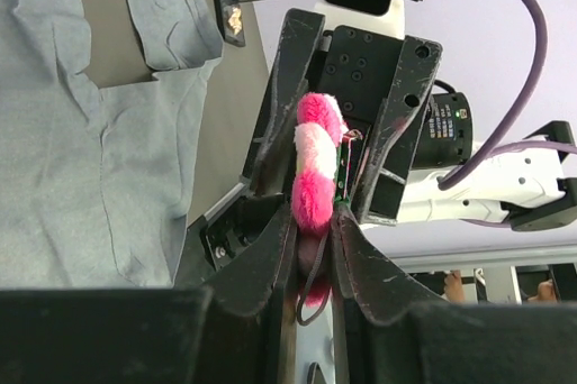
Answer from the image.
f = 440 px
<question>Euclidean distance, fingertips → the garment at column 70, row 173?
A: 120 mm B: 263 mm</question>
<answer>B</answer>
